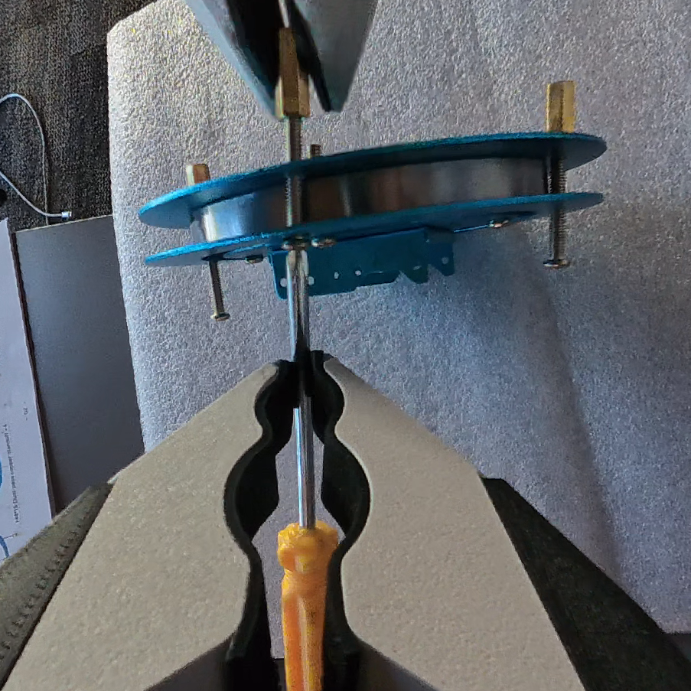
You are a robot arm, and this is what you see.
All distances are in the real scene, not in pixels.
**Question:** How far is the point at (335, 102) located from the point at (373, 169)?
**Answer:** 2.1cm

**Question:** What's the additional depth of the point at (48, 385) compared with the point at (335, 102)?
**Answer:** 16.7cm

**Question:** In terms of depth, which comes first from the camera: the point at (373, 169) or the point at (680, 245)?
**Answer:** the point at (373, 169)

